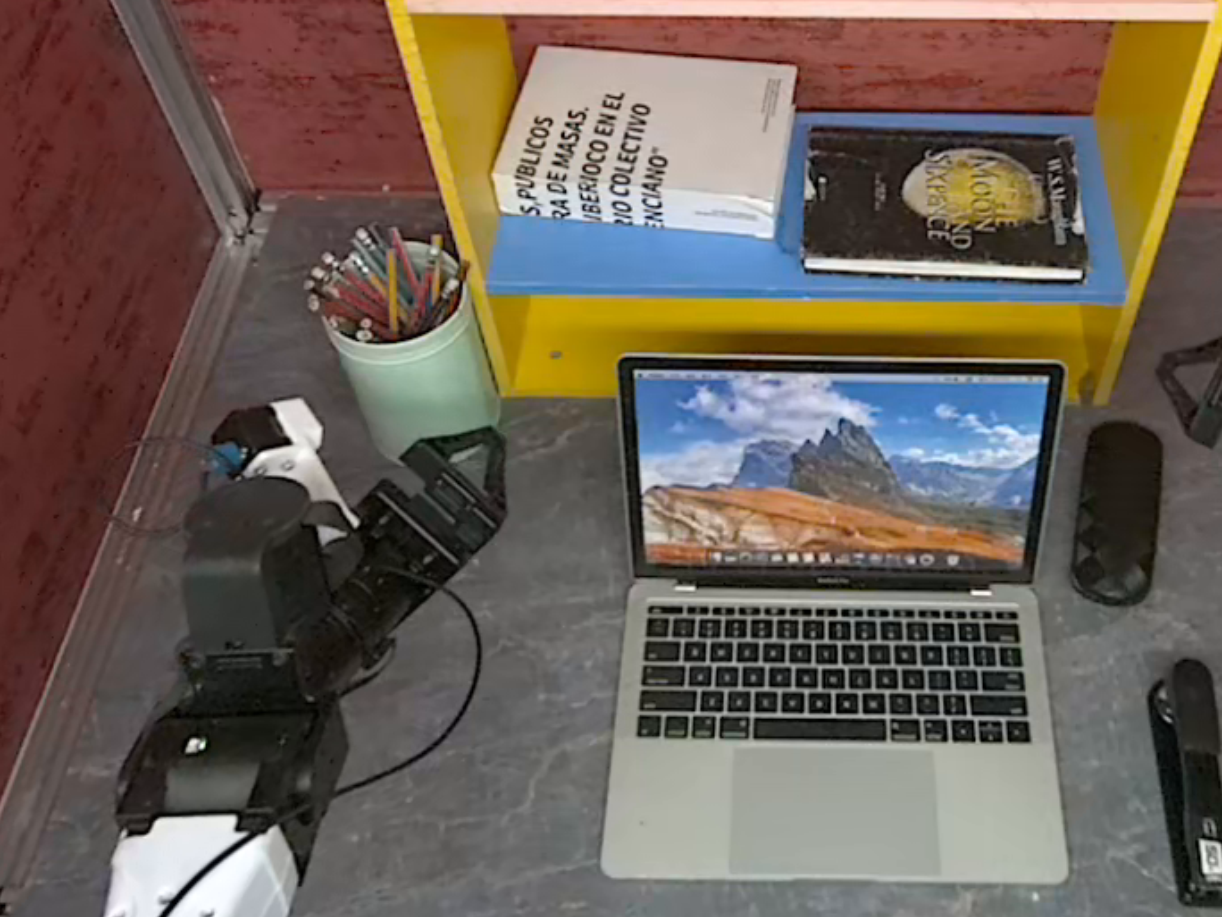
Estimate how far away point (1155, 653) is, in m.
0.949
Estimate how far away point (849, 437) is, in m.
0.893
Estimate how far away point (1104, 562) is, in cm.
96.2
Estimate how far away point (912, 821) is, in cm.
86.0
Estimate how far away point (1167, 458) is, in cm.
103.6
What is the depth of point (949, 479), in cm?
91.2
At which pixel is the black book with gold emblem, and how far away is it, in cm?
(944, 206), 100.9 cm
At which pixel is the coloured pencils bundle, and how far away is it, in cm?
(386, 285), 96.8 cm
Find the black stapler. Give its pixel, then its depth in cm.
(1203, 860), 82.1 cm
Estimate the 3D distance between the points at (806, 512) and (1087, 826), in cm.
28.3
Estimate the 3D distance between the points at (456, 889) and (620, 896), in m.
0.107
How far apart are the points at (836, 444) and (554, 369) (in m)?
0.302
